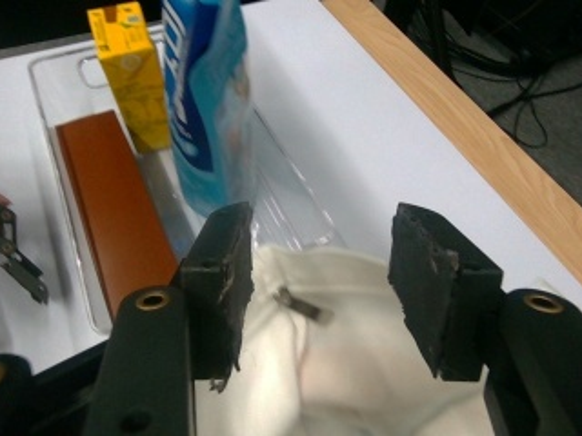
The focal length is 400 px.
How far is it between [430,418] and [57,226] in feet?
1.044

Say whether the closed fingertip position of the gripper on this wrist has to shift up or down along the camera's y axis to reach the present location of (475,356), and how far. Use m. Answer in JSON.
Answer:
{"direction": "down", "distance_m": 0.021}

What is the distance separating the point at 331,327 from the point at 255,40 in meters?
0.388

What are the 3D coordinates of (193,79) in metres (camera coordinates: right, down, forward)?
(-0.048, -0.068, 0.192)

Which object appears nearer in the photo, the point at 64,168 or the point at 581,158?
the point at 64,168

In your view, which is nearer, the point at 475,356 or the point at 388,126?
the point at 475,356

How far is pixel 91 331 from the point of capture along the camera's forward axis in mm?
288

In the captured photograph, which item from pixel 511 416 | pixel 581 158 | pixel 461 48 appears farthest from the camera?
pixel 461 48

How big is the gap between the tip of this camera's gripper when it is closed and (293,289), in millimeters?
106

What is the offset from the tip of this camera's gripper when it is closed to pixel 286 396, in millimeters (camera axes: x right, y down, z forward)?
(-9, 81, 81)

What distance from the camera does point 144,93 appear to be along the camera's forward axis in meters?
0.317

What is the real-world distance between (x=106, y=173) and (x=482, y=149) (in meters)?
0.375

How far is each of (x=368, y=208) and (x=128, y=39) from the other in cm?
23.9

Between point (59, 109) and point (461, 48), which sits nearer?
point (59, 109)

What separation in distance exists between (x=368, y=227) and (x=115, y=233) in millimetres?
205

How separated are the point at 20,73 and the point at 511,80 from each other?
1564 mm

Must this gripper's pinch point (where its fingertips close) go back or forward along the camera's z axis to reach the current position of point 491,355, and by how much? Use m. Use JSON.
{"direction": "back", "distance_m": 0.040}

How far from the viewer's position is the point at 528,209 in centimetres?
39.3

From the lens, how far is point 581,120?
4.466 feet

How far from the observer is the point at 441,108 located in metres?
0.464

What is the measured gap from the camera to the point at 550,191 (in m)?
0.408

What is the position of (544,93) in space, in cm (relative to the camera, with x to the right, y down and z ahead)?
(91.2, -44.8, 142.9)

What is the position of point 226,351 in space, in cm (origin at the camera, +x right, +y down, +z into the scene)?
(-1.2, 2.6, 7.6)

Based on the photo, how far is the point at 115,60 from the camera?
0.285m

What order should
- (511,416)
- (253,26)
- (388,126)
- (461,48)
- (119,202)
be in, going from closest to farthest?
(511,416), (119,202), (388,126), (253,26), (461,48)

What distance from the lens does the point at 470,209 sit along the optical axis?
1.201 feet

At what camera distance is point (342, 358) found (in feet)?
0.684
